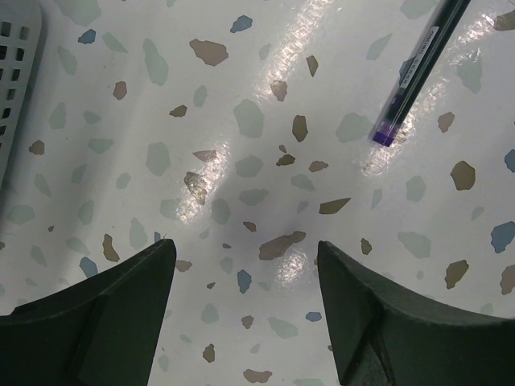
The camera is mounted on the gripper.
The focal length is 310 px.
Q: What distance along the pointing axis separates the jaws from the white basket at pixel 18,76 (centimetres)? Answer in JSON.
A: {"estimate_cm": 7.2}
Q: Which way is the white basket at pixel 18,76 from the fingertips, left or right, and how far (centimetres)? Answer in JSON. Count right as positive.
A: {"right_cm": -11.7}
